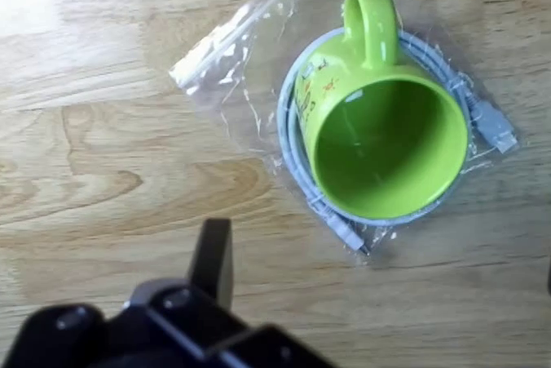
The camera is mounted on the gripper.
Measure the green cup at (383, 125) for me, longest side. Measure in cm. 11.7
